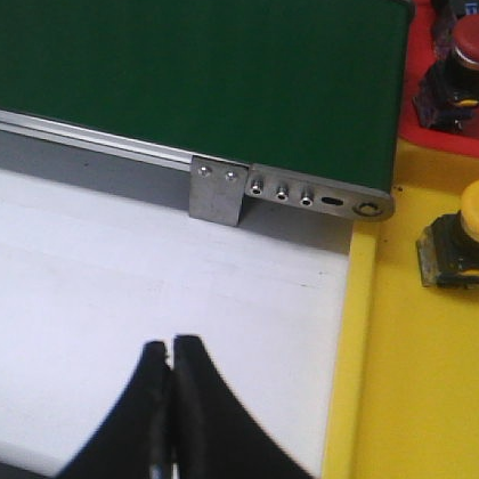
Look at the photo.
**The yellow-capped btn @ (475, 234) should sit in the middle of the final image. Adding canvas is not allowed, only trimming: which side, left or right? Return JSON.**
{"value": "left"}

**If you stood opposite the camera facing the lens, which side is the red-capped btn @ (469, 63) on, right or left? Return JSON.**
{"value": "left"}

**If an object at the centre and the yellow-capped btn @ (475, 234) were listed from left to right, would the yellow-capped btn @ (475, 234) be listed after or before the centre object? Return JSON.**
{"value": "after"}

